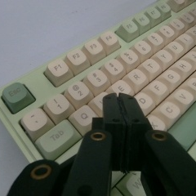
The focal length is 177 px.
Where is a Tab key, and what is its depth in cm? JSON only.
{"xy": [57, 135], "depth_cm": 11.9}
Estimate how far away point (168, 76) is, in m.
0.152
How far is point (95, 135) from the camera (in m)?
0.072
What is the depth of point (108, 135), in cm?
6.9
